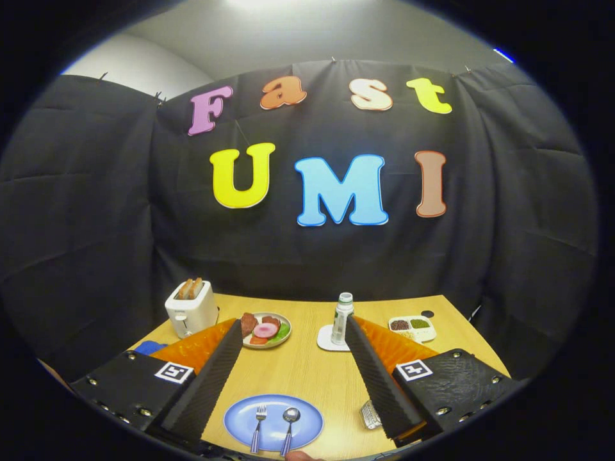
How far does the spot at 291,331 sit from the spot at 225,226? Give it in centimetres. 59.4 cm
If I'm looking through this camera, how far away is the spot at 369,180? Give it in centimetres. 79.3 cm
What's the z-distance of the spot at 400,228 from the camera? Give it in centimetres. 80.1 cm
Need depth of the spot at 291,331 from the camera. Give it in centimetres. 64.7 cm
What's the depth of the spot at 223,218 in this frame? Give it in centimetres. 90.8 cm
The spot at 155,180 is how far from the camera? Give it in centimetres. 94.1 cm
